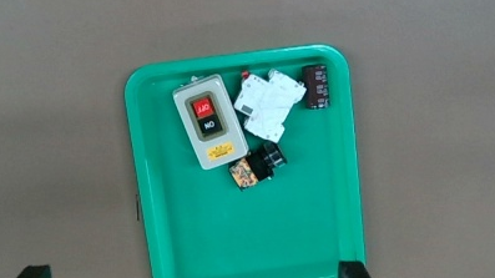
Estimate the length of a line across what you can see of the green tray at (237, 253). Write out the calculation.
True size: about 26.4 cm
Edge pixels: (139, 198), (357, 170)
Apparent size = sqrt((357 - 139)^2 + (198 - 170)^2) = 220 px
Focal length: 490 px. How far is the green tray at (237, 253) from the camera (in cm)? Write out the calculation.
Distance from the camera = focal length * true size / apparent size = 490 * 26.4 / 220 = 58.8 cm
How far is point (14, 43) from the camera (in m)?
0.575
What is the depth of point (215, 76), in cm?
55.5
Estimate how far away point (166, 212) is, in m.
0.610
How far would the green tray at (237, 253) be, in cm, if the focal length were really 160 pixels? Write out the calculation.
Distance from the camera = focal length * true size / apparent size = 160 * 26.4 / 220 = 19.2 cm
